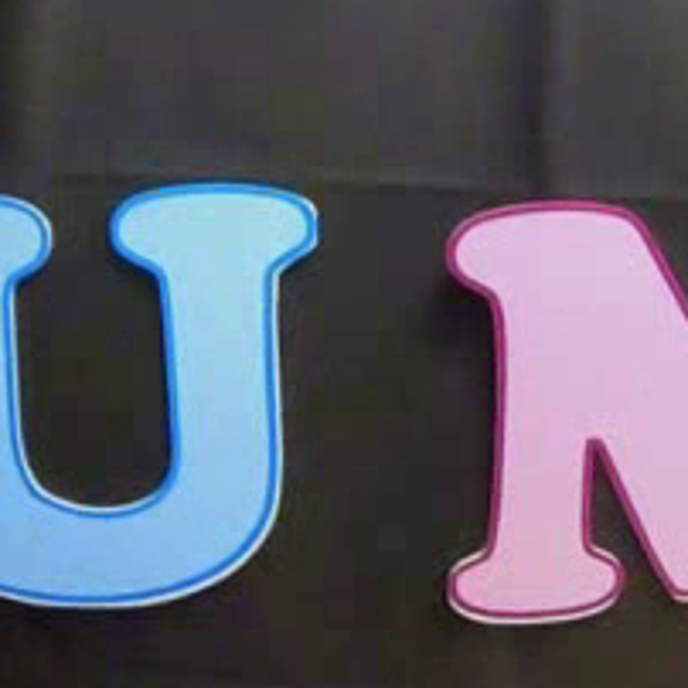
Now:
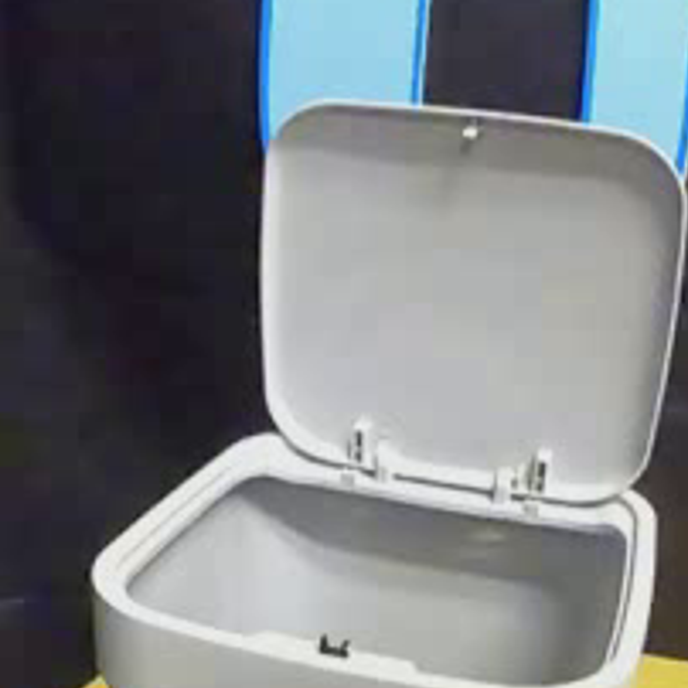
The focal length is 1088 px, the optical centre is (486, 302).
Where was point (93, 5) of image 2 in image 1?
out of view
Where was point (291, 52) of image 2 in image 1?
out of view
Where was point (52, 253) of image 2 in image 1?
out of view
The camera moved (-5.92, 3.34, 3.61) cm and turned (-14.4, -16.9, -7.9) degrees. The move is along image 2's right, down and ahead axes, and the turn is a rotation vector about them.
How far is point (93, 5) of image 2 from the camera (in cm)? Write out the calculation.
Match in image 1: out of view, so can't triangulate
Depth by eye ≈ 72.2 cm
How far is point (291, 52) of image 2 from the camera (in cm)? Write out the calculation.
Match in image 1: out of view, so can't triangulate
Depth by eye ≈ 69.2 cm
